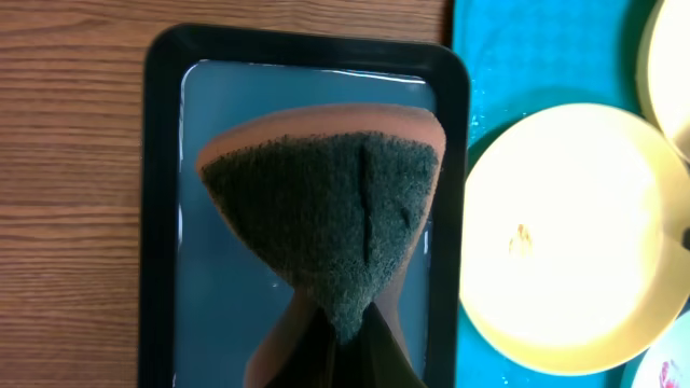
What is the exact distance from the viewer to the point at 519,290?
250mm

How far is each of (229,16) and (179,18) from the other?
32mm

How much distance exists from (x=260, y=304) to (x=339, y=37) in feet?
0.576

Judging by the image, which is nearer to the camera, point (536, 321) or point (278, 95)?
point (278, 95)

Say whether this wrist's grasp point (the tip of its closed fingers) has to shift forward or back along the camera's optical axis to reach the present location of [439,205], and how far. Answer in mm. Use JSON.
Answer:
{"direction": "forward", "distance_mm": 137}

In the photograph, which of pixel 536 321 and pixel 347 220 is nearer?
pixel 347 220

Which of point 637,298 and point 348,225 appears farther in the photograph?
point 637,298

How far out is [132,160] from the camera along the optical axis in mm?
228

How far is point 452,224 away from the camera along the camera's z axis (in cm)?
22.1

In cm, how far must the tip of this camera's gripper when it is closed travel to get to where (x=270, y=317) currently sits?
15.8

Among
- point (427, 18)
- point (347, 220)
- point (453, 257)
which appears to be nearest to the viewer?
point (347, 220)

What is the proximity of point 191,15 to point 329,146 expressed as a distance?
21.4 cm

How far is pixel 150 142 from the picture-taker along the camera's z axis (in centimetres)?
19.7

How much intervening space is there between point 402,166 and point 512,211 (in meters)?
0.202

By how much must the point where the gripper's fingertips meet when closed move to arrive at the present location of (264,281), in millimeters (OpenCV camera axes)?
(-54, 25, 140)

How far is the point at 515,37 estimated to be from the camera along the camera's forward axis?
0.814ft

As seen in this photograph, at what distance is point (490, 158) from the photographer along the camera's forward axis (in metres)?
0.231

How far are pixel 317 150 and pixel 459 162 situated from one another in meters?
0.159

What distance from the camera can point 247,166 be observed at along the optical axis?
0.256 ft

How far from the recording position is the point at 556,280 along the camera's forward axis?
25.4cm

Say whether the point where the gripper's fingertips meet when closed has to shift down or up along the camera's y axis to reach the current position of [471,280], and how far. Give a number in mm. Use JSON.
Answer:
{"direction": "down", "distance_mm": 26}

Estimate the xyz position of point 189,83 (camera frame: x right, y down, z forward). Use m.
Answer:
(-0.101, -0.072, 0.224)

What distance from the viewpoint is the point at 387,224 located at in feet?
0.259

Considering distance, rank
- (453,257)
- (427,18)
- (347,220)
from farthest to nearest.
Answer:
(427,18)
(453,257)
(347,220)

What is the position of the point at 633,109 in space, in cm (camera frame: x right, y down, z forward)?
(21.5, -6.4, 25.9)

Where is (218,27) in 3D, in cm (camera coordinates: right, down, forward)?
(-7.0, -9.2, 19.1)

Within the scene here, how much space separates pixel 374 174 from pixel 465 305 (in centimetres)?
19.4
